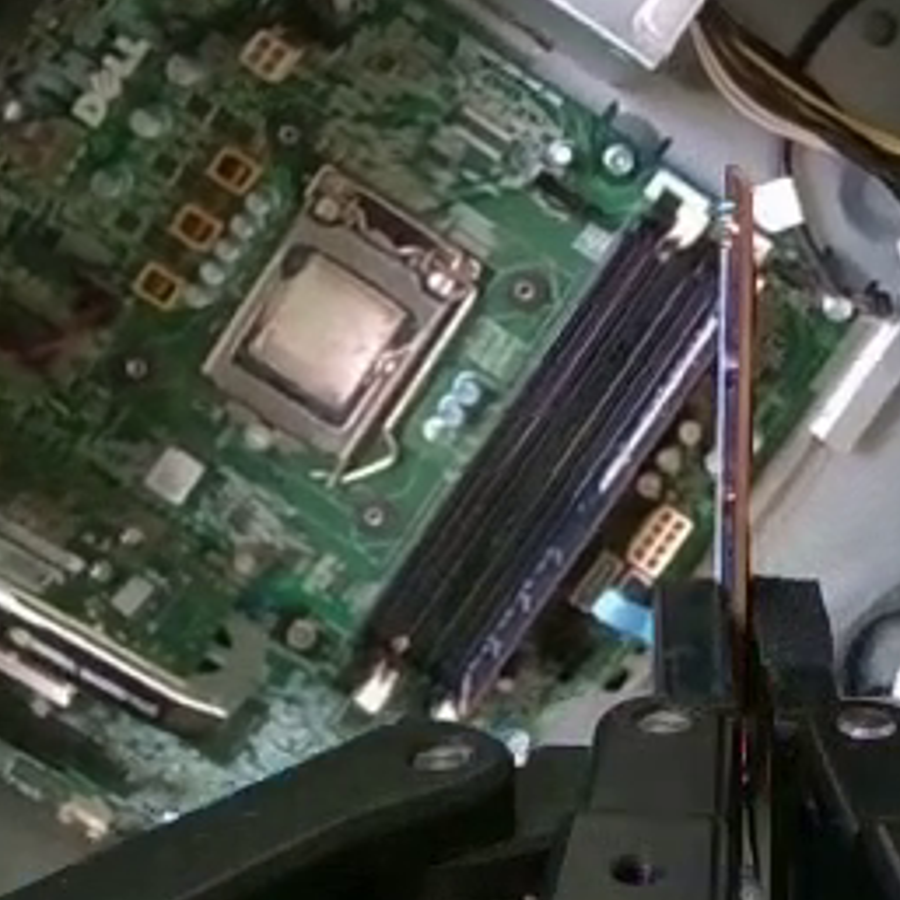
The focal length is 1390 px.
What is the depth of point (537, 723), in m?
0.39
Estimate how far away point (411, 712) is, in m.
0.37
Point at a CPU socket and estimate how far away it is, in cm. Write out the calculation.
Position in the image: (358, 299)
Edges: (279, 430), (409, 214)
Size in the image = √((409 - 279)² + (430 - 214)²) = 252 px
Physical size ≈ 6.8 cm
Distance = focal length · physical size / size in the image = 1390 · 6.8 / 252 = 37.5 cm
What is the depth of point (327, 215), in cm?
37.0
